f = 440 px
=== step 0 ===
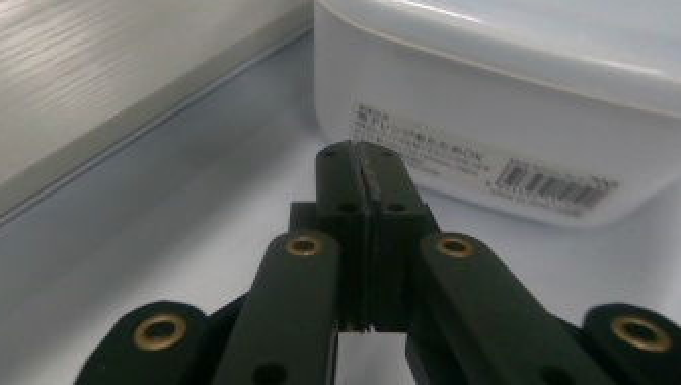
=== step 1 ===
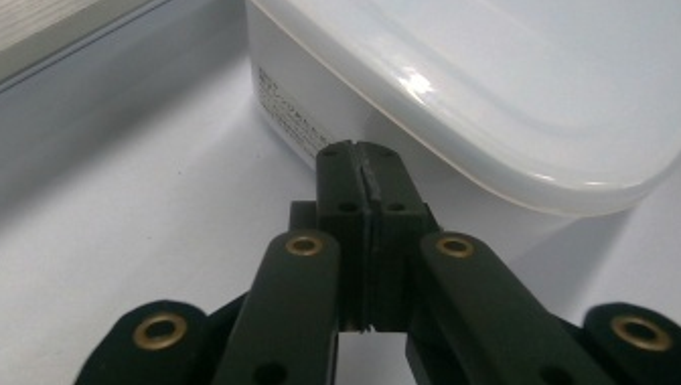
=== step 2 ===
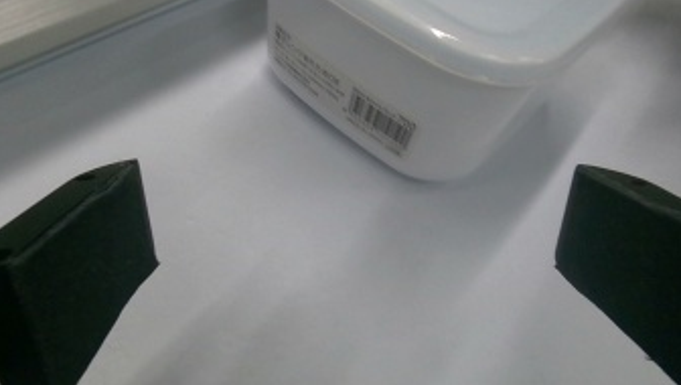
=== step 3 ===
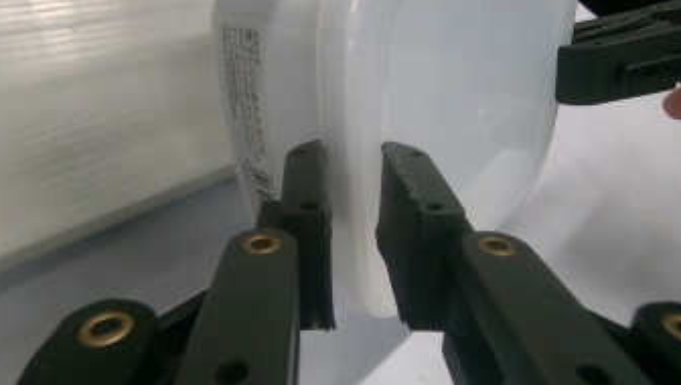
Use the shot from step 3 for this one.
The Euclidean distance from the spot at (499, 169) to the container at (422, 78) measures three inches.
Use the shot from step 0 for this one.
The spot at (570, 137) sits four inches from the camera.
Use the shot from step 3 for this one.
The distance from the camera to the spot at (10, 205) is six inches.
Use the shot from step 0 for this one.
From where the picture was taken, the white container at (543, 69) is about three inches away.
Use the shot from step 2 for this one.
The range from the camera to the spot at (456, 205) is seven inches.
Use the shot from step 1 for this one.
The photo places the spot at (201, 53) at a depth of six inches.
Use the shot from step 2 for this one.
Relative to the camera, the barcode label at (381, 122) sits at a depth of six inches.
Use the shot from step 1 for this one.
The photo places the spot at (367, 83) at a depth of three inches.
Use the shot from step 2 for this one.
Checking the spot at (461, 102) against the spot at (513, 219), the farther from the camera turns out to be the spot at (513, 219).
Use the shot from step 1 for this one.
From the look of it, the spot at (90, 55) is six inches from the camera.
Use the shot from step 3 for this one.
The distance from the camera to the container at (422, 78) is five inches.
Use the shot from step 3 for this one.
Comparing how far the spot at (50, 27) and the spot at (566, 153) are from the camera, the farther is the spot at (566, 153).
